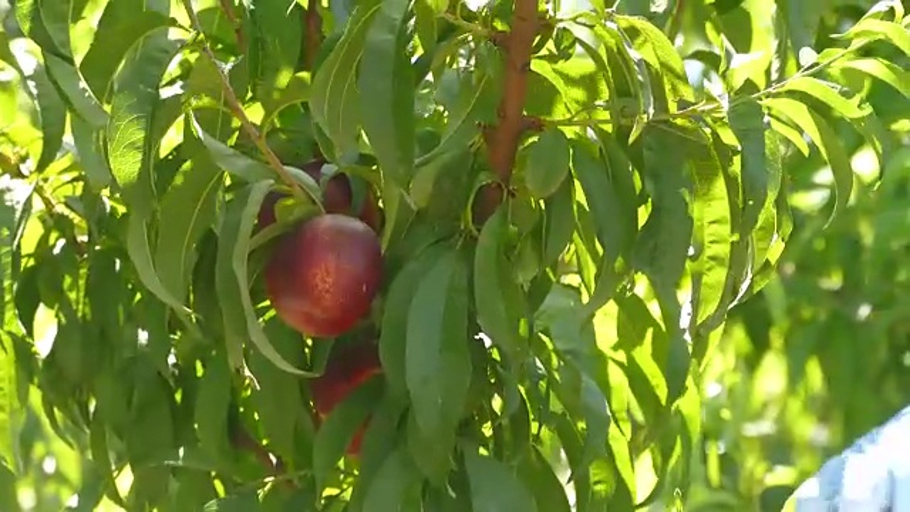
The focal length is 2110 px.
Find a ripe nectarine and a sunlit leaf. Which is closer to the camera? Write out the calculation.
Ripe nectarine: pixel (330, 199), depth ≈ 117.6 cm
Sunlit leaf: pixel (239, 279), depth ≈ 106.0 cm
Compare the depths: 106.0 < 117.6
Answer: sunlit leaf
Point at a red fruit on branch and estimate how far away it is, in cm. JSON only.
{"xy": [324, 275], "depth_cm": 111.6}
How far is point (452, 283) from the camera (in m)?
1.102
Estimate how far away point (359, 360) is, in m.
1.198
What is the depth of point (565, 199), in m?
1.128
